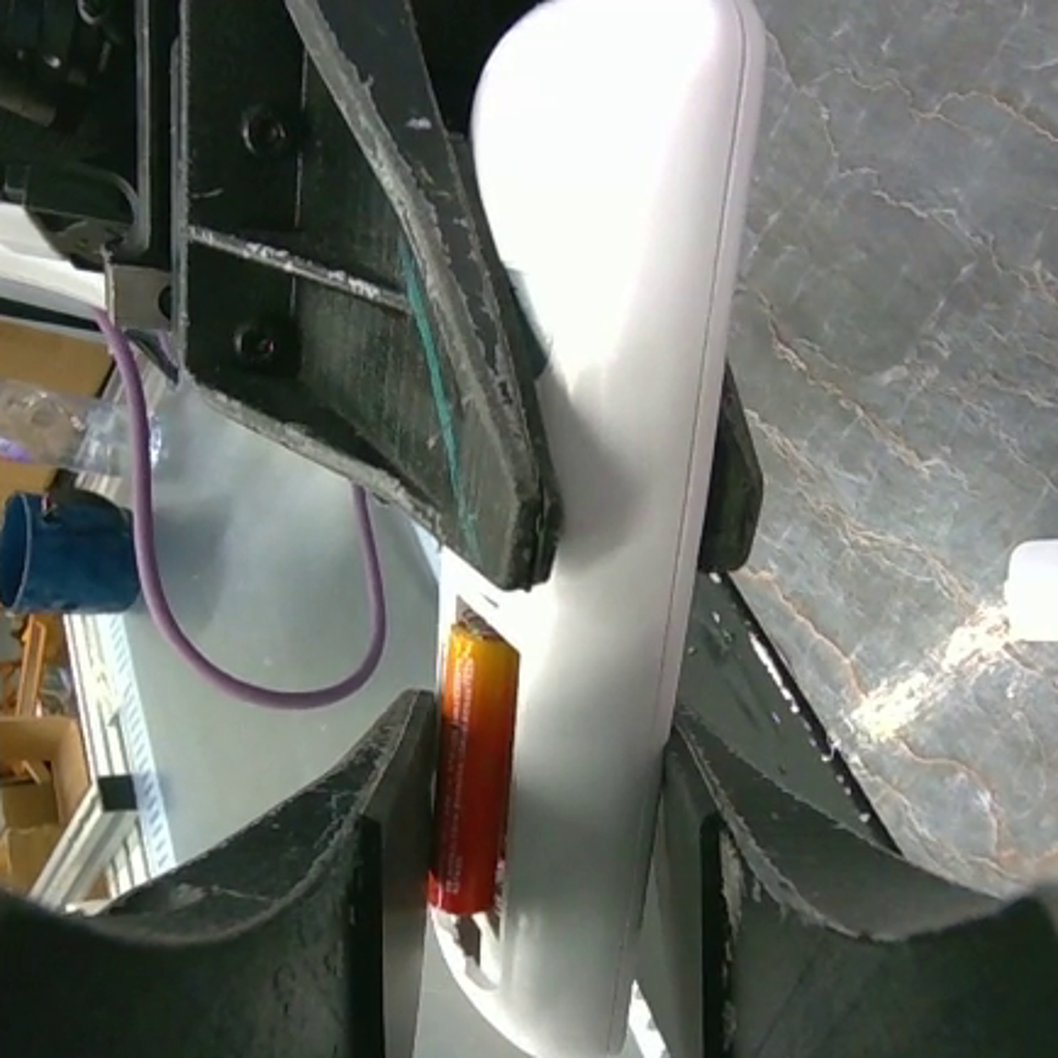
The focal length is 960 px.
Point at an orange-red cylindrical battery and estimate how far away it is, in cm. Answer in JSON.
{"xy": [479, 659], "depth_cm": 12.4}
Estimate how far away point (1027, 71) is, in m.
0.271
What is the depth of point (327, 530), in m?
0.537
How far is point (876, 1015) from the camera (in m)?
0.051
